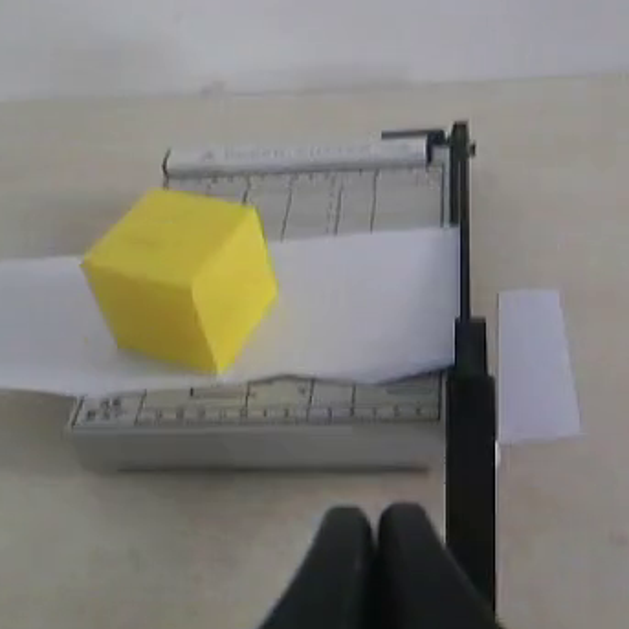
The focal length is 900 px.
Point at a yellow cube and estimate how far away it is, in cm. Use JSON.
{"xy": [180, 275], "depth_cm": 40.0}
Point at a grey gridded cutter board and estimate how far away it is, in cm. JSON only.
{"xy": [255, 424], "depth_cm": 41.1}
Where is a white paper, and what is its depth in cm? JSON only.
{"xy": [354, 301], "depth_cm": 46.1}
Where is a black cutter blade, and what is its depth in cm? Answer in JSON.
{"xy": [470, 424], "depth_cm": 35.7}
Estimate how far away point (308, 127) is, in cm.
65.4
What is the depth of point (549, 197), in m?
0.57
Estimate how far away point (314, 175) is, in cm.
54.7
